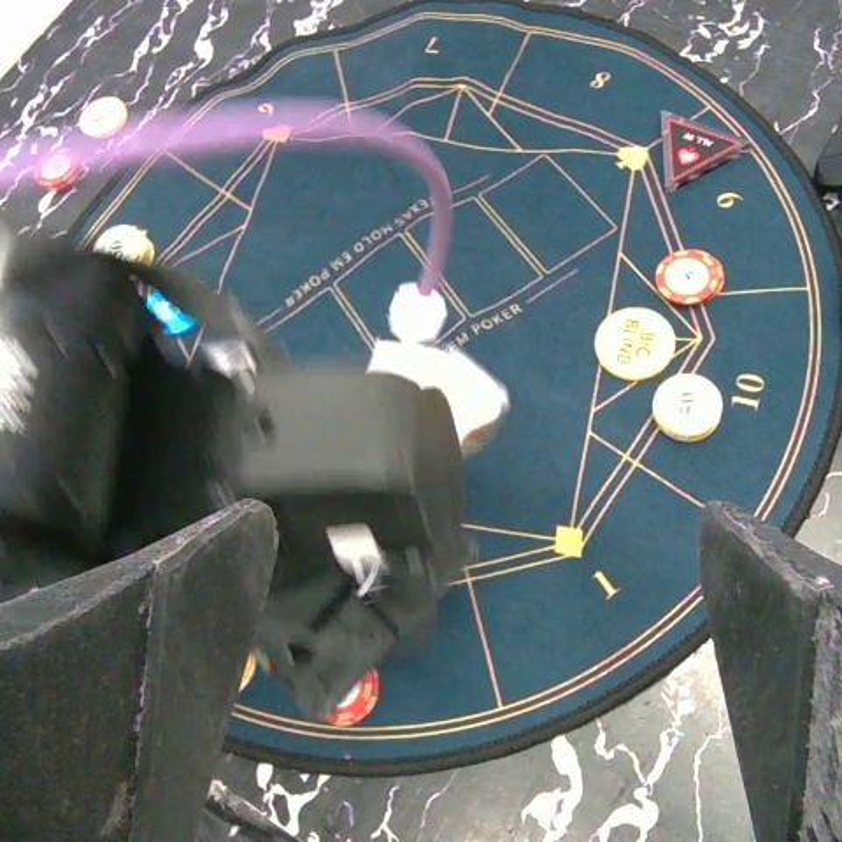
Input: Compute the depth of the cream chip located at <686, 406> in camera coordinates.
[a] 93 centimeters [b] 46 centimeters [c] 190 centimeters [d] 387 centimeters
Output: [b]
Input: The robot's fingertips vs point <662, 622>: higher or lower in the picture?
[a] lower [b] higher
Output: [b]
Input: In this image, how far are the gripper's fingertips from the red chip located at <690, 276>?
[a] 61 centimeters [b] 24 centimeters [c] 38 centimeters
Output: [c]
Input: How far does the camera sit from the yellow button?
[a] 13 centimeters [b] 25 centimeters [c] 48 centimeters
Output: [c]
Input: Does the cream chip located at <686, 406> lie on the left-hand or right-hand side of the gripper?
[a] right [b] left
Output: [a]
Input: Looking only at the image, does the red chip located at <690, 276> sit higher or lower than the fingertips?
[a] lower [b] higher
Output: [b]
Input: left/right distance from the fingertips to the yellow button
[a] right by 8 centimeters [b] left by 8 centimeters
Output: [a]
